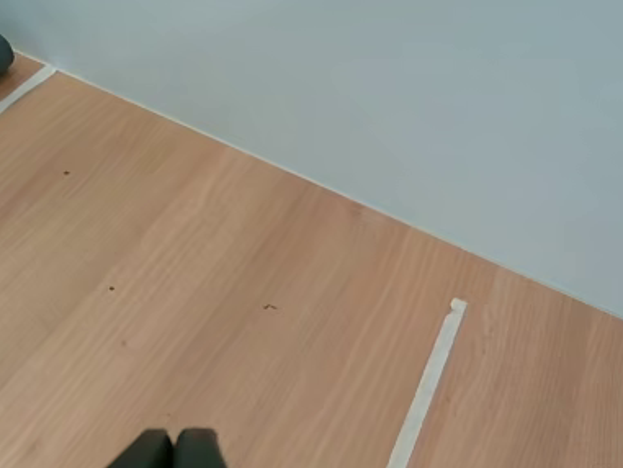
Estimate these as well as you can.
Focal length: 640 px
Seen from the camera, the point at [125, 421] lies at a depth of 39 centimetres.
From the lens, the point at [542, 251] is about 53 centimetres away.
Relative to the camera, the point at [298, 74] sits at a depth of 52 centimetres.
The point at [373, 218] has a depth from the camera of 56 centimetres.
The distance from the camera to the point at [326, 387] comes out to 44 centimetres.
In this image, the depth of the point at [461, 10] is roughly 44 centimetres.
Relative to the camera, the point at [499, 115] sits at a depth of 48 centimetres.
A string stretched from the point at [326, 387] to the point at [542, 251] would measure 22 centimetres.
